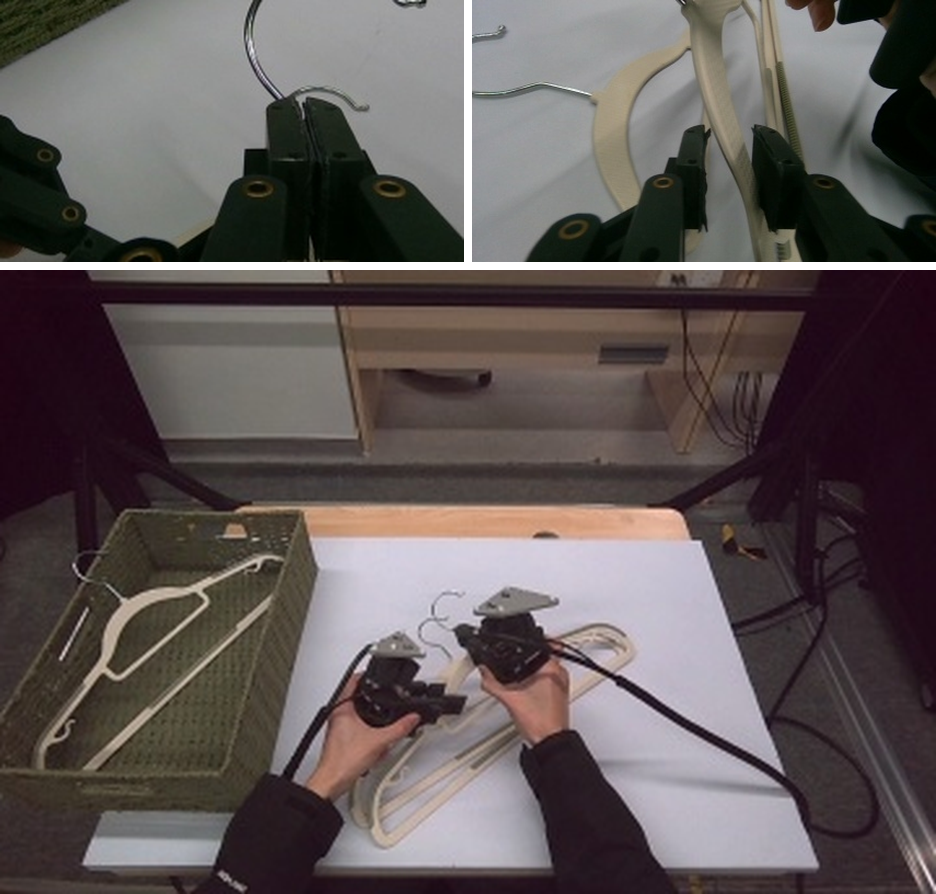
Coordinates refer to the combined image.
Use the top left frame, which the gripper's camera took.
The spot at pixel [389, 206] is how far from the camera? 6.5cm
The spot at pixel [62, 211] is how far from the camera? 10.0cm
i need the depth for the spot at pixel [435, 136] 19.9cm
